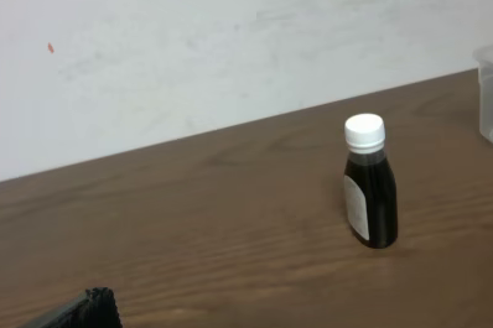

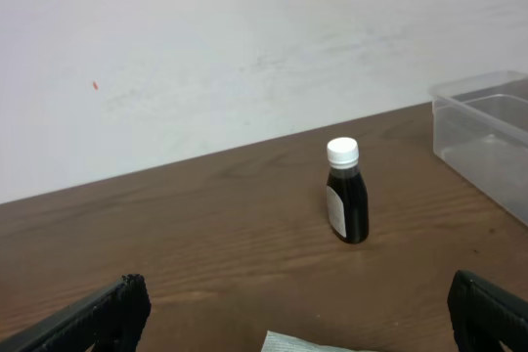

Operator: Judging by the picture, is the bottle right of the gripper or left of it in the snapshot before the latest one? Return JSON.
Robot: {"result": "right"}
